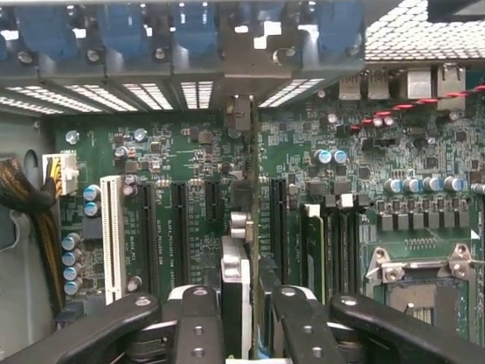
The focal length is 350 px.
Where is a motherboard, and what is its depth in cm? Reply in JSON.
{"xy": [372, 189], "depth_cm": 22.3}
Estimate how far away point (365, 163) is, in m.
0.222
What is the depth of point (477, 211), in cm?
22.7
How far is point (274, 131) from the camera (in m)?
0.219
